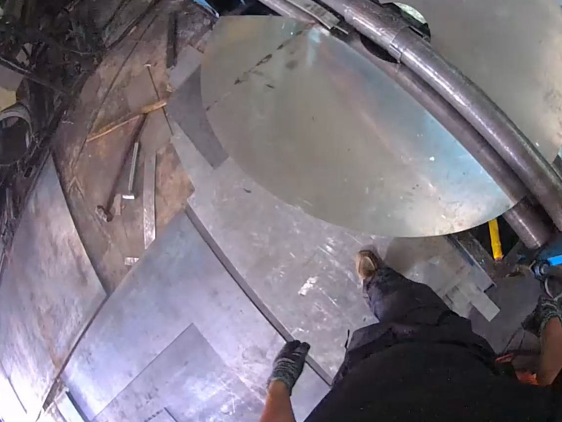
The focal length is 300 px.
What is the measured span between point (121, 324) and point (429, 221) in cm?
192.6

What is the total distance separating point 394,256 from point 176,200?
121.2cm

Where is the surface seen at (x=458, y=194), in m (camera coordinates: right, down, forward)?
(0.644, -0.064, 0.964)

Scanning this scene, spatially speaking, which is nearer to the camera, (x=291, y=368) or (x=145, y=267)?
(x=291, y=368)

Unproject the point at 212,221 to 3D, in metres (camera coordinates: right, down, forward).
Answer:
(-0.359, 0.056, 1.552)

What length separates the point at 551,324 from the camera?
41.6 centimetres

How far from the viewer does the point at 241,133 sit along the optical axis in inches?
46.67

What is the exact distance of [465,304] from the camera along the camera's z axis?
1.217 m

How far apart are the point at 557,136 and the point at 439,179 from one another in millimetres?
621

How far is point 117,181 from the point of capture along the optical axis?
6.093 feet

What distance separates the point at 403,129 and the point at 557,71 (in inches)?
31.66

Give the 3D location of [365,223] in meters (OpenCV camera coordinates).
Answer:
(0.292, 0.043, 1.023)

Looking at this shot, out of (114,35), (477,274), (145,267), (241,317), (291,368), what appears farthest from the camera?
(114,35)

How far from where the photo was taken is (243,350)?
1456 mm

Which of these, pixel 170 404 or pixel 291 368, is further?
pixel 170 404

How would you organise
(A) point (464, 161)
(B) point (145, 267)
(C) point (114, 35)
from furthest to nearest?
(C) point (114, 35) > (B) point (145, 267) > (A) point (464, 161)

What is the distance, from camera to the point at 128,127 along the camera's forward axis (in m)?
1.842

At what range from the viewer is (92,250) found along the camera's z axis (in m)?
1.931

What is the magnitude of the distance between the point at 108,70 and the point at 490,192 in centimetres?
274.9

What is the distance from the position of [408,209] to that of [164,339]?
1512mm

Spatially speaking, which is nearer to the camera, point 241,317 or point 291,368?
point 291,368

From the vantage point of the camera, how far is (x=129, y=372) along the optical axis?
1.678 m

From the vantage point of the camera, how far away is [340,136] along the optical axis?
3.577 ft
